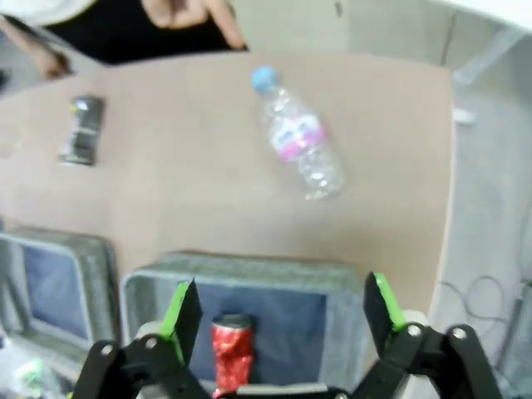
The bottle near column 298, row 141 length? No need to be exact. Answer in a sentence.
The actual length of the bottle near column 298, row 141 is close to 18 centimetres.
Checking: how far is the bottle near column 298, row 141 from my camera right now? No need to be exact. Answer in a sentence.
Along the camera's viewing axis, the bottle near column 298, row 141 is 33 centimetres out.
